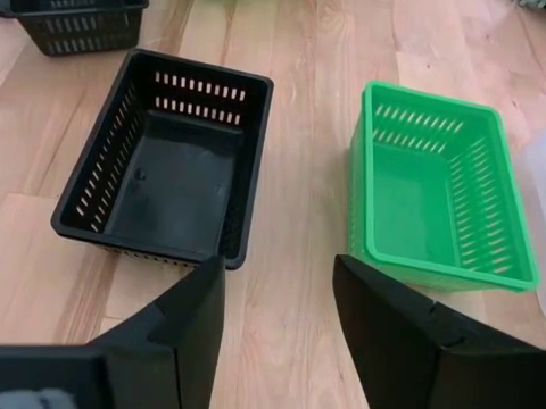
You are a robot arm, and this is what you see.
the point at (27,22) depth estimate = 27.8 centimetres.
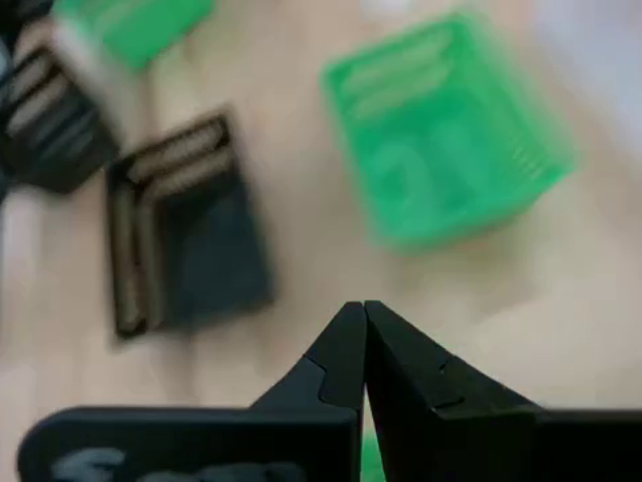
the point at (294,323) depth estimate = 28.9 centimetres.
